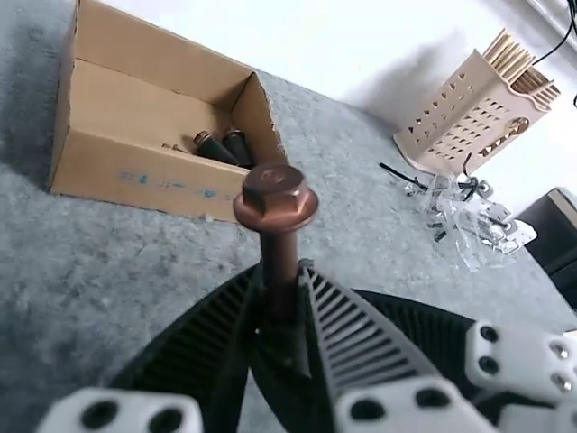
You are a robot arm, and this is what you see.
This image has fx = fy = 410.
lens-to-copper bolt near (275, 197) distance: 9 centimetres
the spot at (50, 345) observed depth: 18 centimetres
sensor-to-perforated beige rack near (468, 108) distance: 52 centimetres
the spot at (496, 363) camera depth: 12 centimetres
